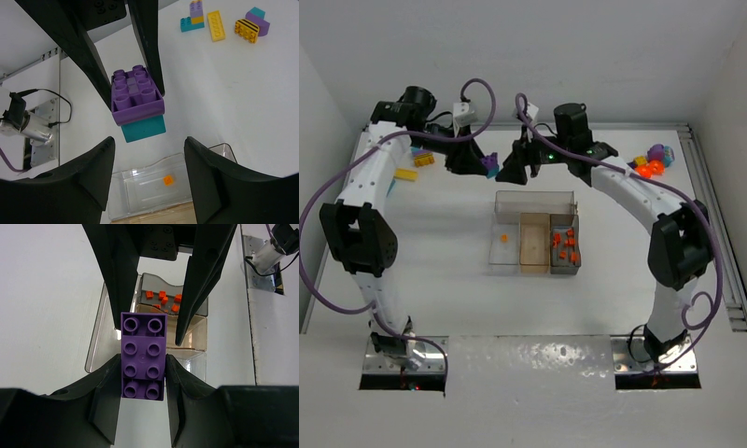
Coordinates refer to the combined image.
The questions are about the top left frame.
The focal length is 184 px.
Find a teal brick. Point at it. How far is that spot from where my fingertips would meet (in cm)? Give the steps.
Where the fingertips would meet: pixel (149, 142), depth ≈ 14.9 cm
Teal brick: pixel (144, 128), depth ≈ 12.4 cm
Ahead = object depth - fingertip depth = 12.4 - 14.9 = -2.5 cm
Right of the fingertips ≈ -0.3 cm
Down from the fingertips ≈ -1.3 cm
Straight-line distance = sqrt(ahead^2 + right^2 + down^2) = sqrt((-2.5)^2 + (-0.3)^2 + (-1.3)^2) = 2.8 cm
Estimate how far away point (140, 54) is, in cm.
53.7
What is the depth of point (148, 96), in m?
0.12
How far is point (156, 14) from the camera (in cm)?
11.3
